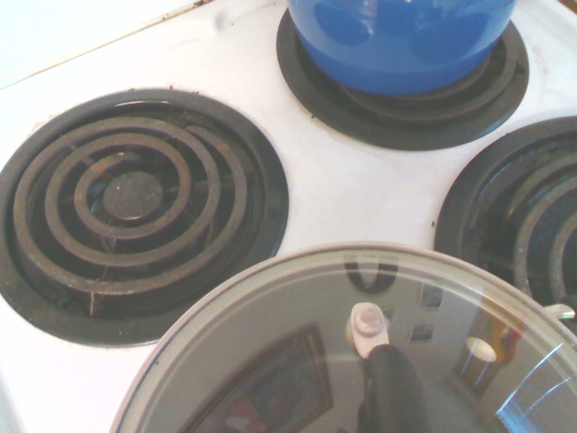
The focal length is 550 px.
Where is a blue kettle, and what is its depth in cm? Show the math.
Pixel: (401, 41)
Edge pixels: (305, 48), (492, 48)
Size in the image = 492 - 305 = 187 px
Actual size ≈ 12.1 cm
Depth = focal length * actual size / size in the image = 550 * 12.1 / 187 = 35.6 cm
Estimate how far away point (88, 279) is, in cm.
30.5
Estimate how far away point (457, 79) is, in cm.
36.2
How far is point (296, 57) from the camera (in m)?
0.39
